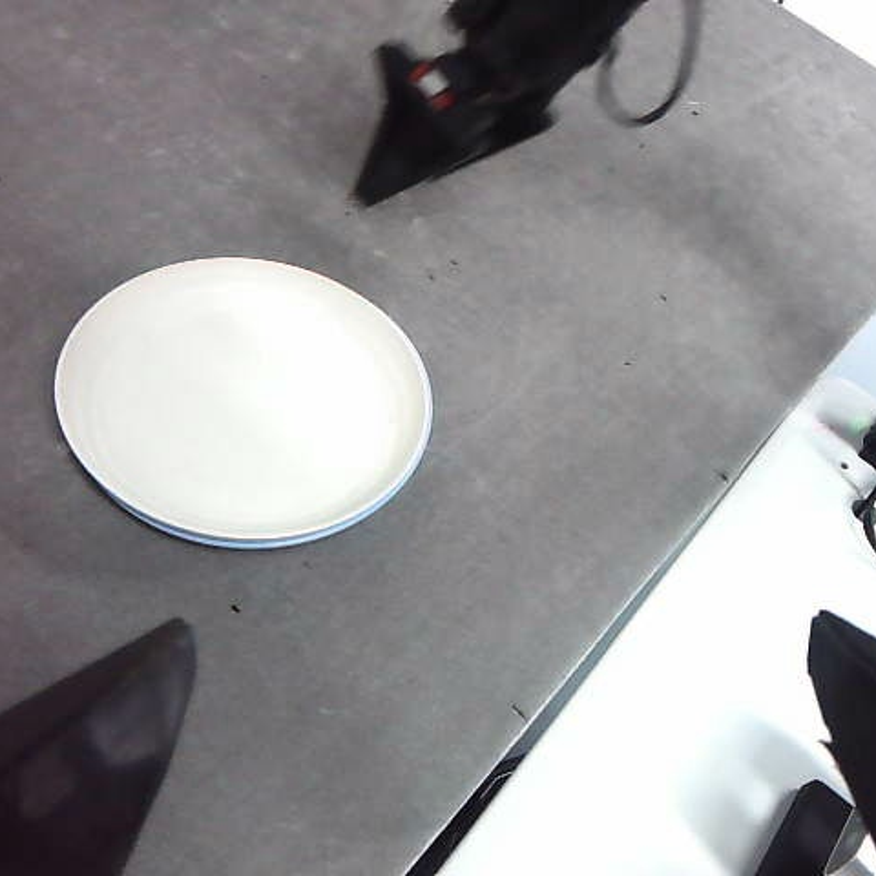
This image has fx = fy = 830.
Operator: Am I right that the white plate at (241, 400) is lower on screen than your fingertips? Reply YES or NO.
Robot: NO.
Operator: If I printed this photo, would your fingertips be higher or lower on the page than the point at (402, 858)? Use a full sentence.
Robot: In the photo, the fingertips appear higher than the point at (402, 858).
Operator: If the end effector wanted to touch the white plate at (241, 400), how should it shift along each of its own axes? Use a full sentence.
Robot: It's 16.0 cm left, 8.3 cm down and 37.3 cm forward in the gripper's frame.
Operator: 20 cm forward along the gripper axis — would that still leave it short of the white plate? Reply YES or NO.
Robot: YES
